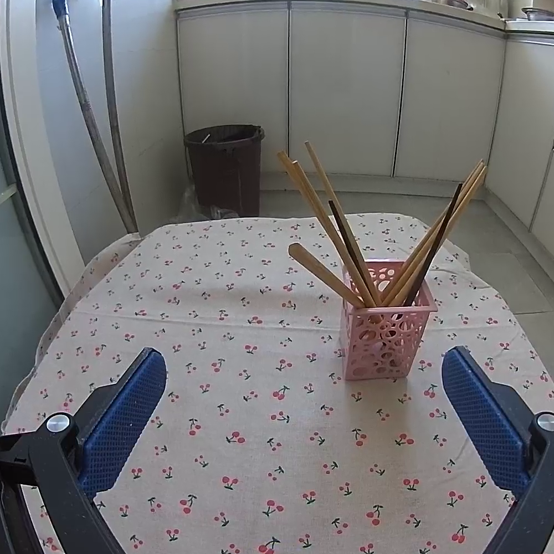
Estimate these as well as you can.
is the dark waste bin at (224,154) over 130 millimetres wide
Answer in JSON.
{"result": true}
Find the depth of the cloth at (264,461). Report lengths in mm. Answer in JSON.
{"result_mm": 257}
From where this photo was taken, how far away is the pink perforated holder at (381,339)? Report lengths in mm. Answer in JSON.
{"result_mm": 296}
